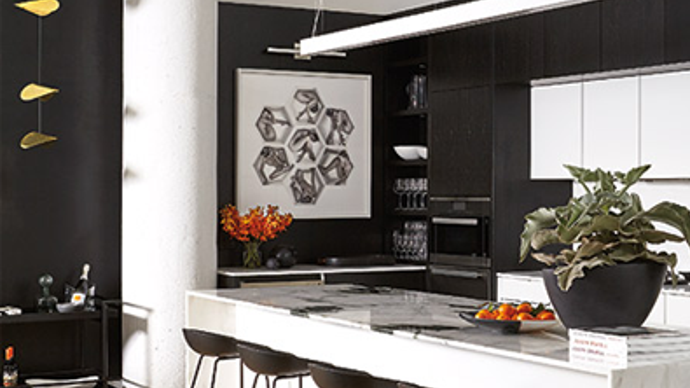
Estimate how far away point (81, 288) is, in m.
8.039
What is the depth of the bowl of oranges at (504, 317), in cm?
516.4
